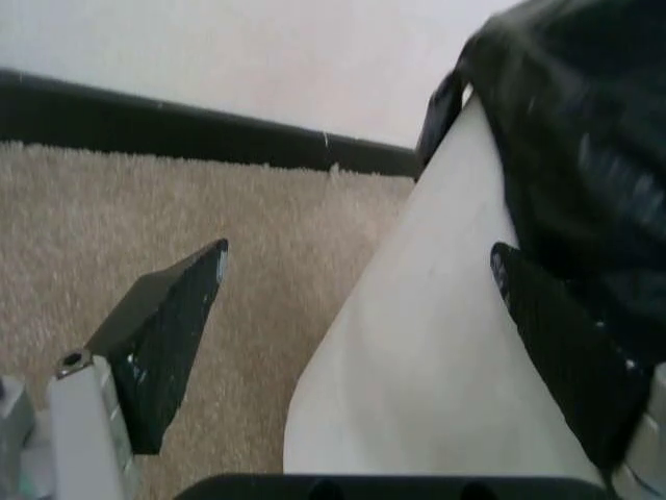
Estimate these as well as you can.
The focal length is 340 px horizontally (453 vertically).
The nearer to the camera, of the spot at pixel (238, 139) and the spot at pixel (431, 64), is the spot at pixel (238, 139).
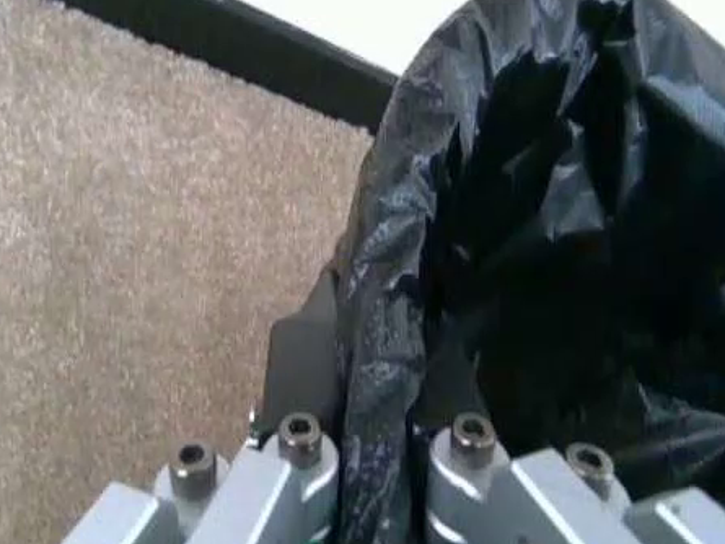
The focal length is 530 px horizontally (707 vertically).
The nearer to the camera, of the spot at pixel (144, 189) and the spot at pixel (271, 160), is the spot at pixel (144, 189).
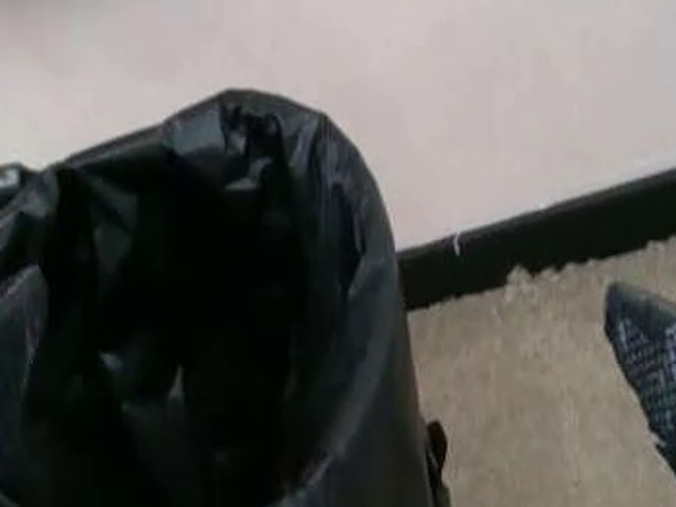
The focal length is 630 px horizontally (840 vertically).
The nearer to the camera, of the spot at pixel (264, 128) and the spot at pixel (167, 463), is the spot at pixel (264, 128).
